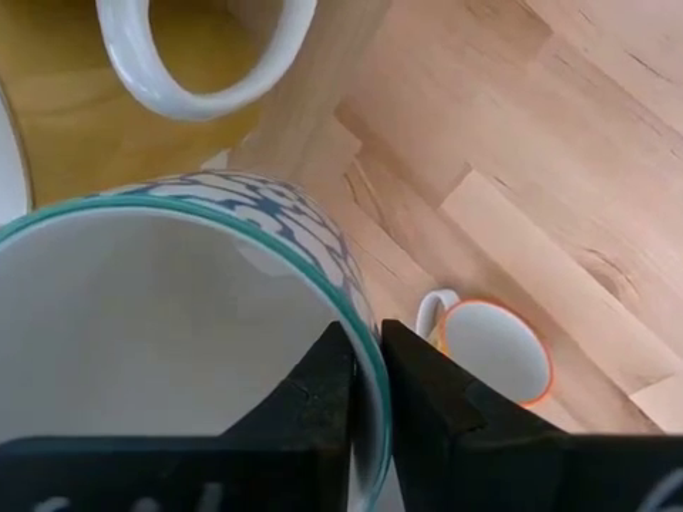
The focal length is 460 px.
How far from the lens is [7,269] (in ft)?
0.310

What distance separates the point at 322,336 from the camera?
94 mm

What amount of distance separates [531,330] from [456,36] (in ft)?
0.719

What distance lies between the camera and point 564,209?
1.014 ft

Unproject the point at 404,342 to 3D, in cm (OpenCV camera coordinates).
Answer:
(1.3, 1.7, 9.2)

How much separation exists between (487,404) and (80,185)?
160mm

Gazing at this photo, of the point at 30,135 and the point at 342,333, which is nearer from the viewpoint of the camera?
the point at 342,333

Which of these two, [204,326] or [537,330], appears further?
[537,330]

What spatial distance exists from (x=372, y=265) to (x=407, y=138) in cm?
11.9

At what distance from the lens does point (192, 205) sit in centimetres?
8.8

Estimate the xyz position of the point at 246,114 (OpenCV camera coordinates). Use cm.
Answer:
(-4.6, -6.8, 22.0)

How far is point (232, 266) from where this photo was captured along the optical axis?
133mm

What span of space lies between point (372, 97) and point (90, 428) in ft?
1.003

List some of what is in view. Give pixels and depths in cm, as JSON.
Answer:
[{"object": "blue-and-white patterned mug", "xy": [158, 343], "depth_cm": 13.2}]

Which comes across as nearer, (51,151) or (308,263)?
(308,263)

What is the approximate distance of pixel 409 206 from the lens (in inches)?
14.71

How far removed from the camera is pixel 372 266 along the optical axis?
417 millimetres

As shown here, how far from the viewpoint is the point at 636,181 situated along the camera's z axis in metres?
0.280
